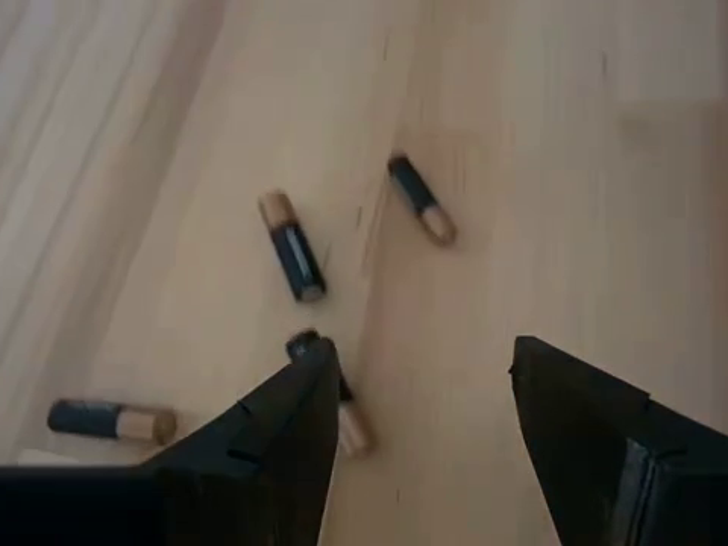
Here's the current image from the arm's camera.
point (257, 116) vs point (610, 252) farther	Point (257, 116).
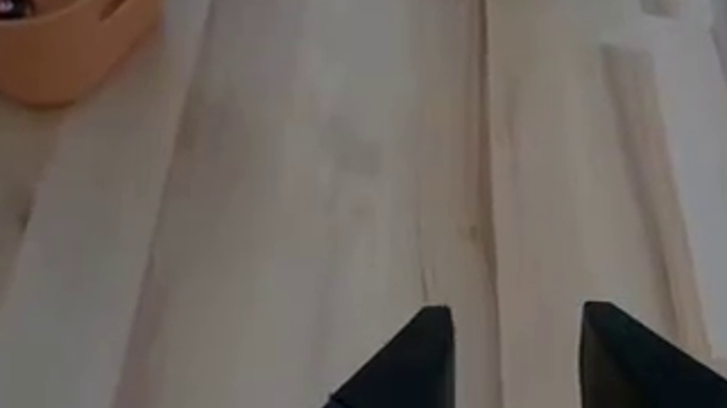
point (368, 404) vs point (200, 162) farther	Point (200, 162).
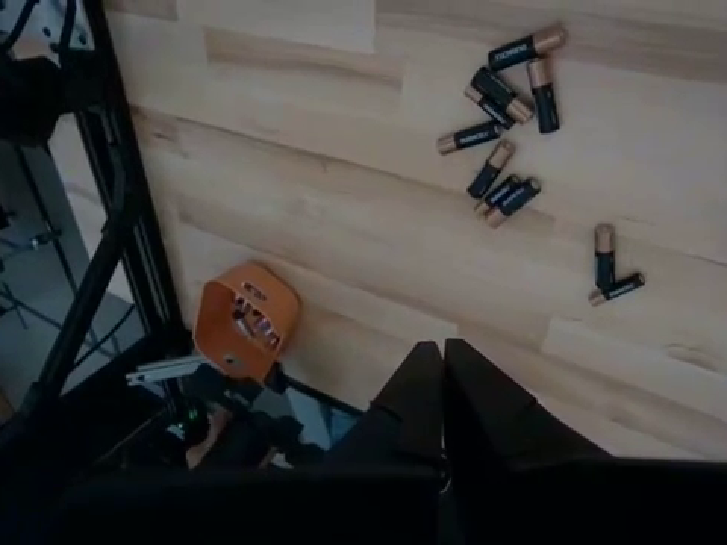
point (309, 64) vs point (432, 46) farther	Point (309, 64).
